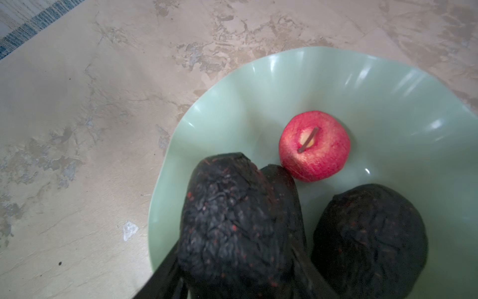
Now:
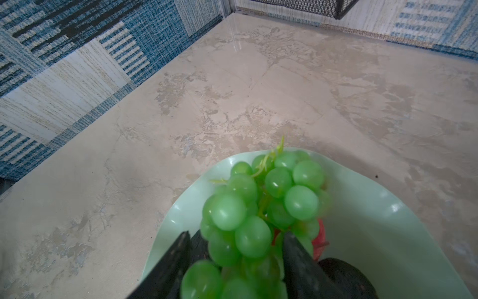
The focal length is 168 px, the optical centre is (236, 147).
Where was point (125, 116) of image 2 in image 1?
[107, 13]
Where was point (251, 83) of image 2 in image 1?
out of view
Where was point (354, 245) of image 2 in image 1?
[395, 168]
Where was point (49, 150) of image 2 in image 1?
[5, 51]
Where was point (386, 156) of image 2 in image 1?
hidden
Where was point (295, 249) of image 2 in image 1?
on the gripper
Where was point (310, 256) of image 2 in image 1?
on the gripper
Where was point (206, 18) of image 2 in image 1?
out of view
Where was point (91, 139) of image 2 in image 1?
[62, 39]
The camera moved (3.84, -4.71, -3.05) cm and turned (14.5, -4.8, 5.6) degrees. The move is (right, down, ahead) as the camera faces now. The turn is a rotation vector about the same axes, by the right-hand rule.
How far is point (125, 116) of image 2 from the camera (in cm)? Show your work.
In image 1: (107, 13)
Lens distortion: small, but non-square pixels can throw off triangulation
Estimated depth ≈ 37.4 cm
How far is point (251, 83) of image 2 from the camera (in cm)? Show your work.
In image 1: out of view, so can't triangulate
Estimated depth ≈ 32.7 cm
